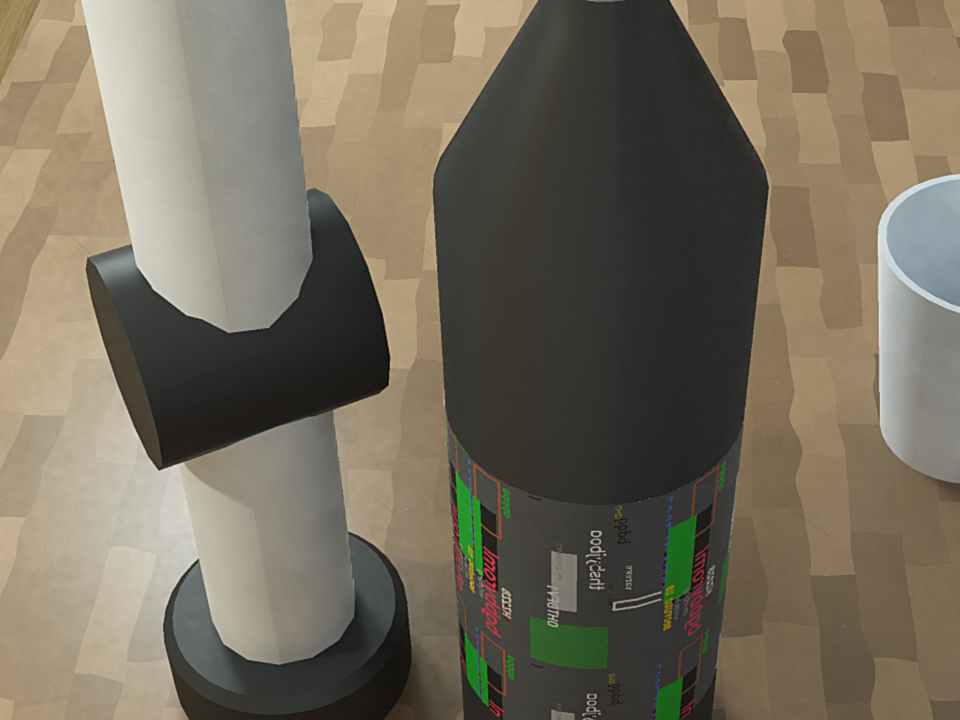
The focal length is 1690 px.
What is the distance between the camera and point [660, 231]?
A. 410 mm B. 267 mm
A. 410 mm
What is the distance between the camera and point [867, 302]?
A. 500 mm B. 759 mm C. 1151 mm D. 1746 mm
B. 759 mm
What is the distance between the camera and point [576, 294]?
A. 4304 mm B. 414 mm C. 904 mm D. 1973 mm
B. 414 mm
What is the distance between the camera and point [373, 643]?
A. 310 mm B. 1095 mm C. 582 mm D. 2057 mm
C. 582 mm
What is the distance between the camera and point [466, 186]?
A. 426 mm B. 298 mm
A. 426 mm
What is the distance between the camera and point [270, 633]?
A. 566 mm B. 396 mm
A. 566 mm
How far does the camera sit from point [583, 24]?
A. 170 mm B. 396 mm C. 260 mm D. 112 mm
B. 396 mm
